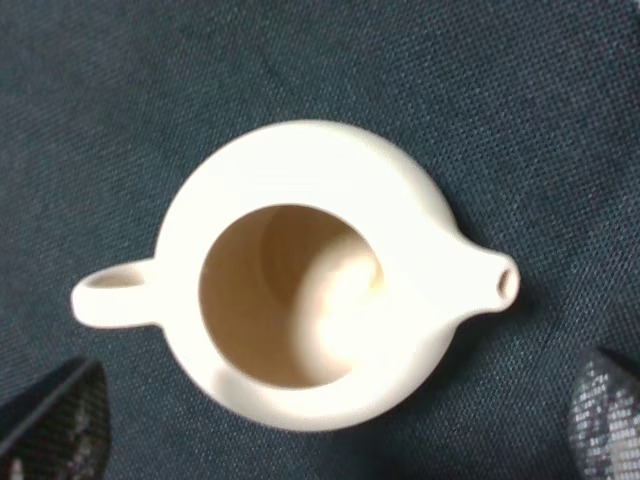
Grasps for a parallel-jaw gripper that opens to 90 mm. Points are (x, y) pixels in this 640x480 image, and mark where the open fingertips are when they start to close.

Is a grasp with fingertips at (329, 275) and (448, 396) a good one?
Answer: Yes

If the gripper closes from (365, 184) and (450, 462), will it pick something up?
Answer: No

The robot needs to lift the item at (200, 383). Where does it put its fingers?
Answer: [[171, 162], [287, 262]]

